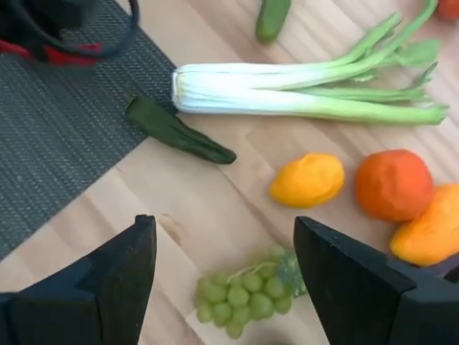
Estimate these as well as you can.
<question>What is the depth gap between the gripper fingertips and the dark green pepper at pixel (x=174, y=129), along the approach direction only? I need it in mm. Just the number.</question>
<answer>239</answer>
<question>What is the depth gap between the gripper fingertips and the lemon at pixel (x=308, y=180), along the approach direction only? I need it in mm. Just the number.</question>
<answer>196</answer>
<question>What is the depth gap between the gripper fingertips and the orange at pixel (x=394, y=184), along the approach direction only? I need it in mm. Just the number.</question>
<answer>187</answer>
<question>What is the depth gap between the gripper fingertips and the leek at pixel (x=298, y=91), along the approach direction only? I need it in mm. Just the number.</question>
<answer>271</answer>
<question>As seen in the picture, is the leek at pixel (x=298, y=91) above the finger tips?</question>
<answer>yes</answer>
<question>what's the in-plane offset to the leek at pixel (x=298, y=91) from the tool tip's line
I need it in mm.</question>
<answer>102 to the right and 21 up</answer>
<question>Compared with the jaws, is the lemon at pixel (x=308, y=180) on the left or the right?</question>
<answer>right</answer>
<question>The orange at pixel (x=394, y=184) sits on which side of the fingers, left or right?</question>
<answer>right</answer>
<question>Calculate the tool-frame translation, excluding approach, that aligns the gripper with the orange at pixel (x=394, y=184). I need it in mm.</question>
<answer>181 to the right and 59 down</answer>
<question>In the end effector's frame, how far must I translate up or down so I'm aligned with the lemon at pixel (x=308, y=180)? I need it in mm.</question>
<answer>59 down</answer>
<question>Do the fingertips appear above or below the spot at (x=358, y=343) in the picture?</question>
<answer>above</answer>
